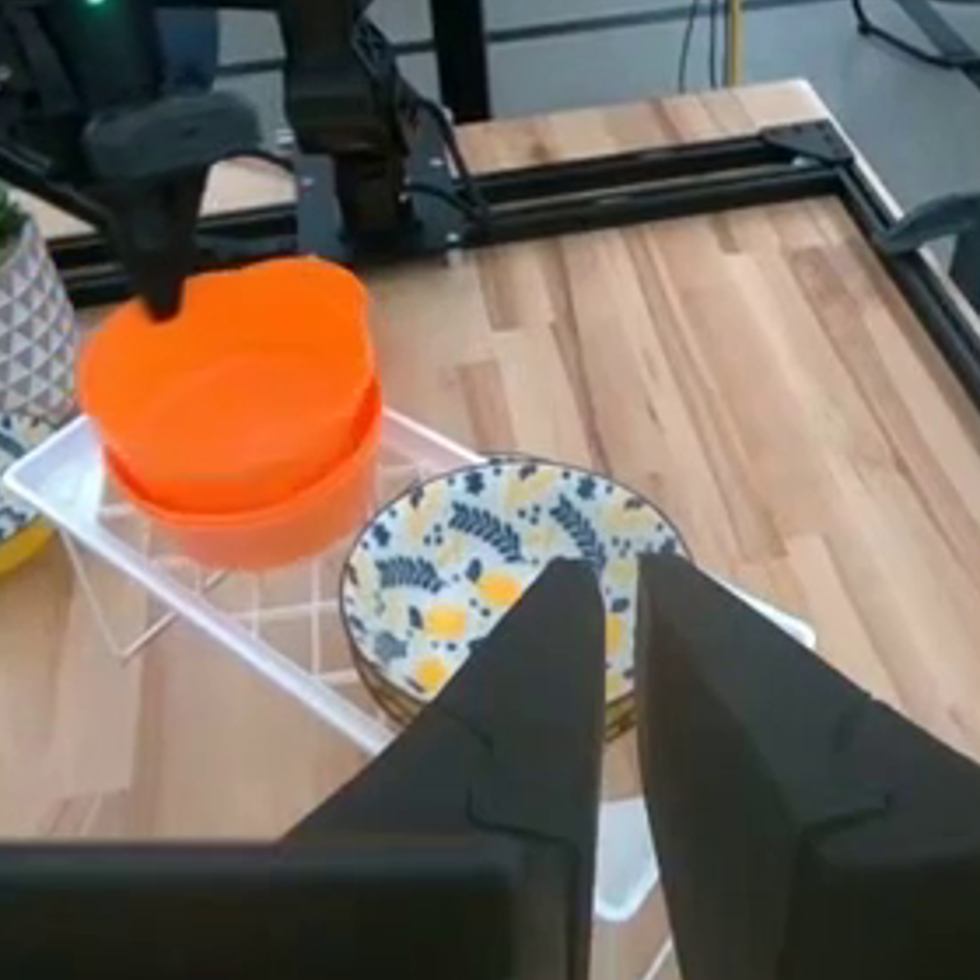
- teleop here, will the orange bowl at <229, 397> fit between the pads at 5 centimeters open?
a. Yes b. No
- b
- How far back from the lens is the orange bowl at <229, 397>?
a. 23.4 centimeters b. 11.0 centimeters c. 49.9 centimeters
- c
